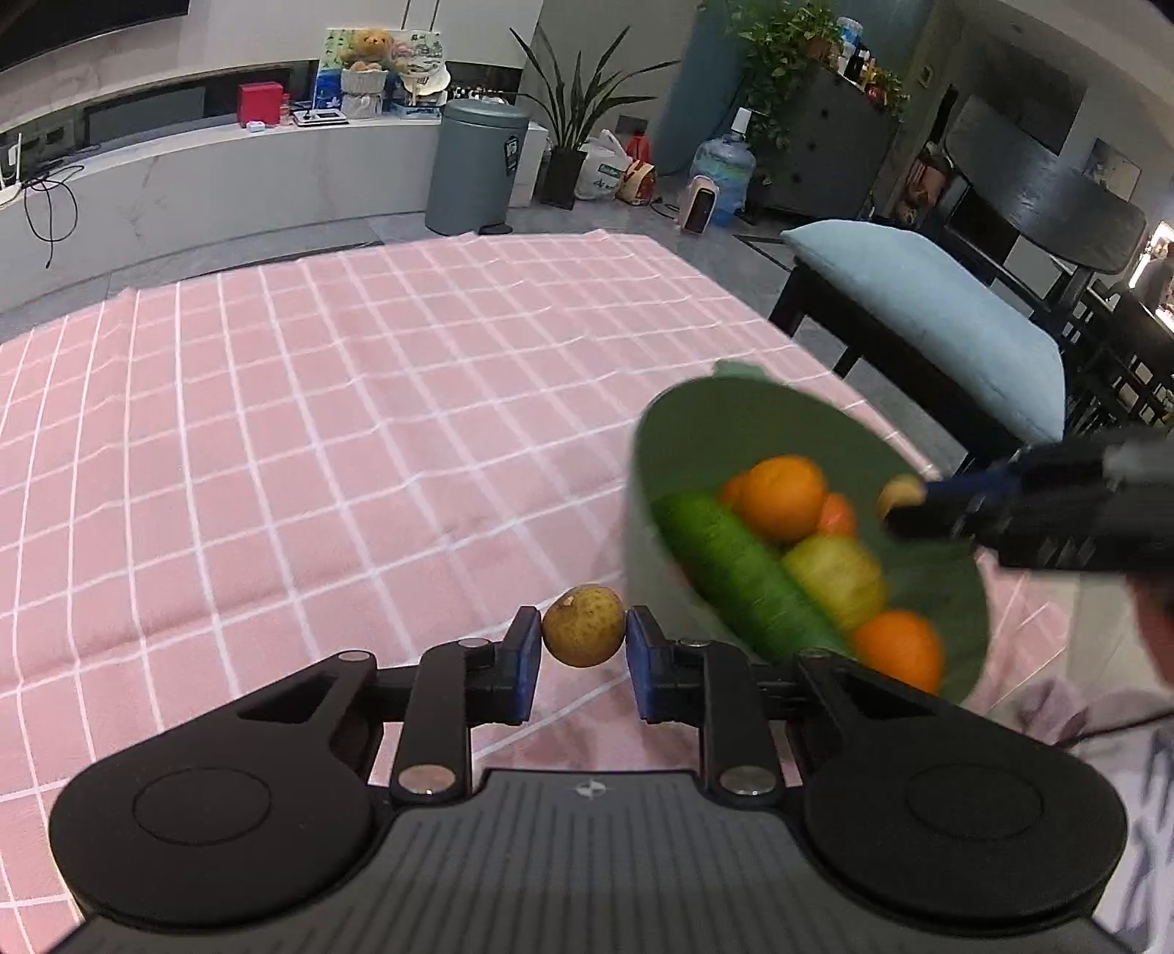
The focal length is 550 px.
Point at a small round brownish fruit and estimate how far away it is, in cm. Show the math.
Position in the image: (584, 626)
Edge pixels: (583, 585), (583, 668)
Span in the image = 668 − 585 = 83 px
Physical span ≈ 2.5 cm
Distance from the camera = focal length × physical span / span in the image = 550 × 2.5 / 83 = 16.6 cm
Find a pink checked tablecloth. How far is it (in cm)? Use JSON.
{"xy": [331, 412], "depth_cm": 28.9}
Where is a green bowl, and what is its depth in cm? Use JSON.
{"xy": [734, 412], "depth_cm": 28.1}
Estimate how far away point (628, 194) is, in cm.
201.6
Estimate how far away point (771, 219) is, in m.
2.582
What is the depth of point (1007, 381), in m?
0.482
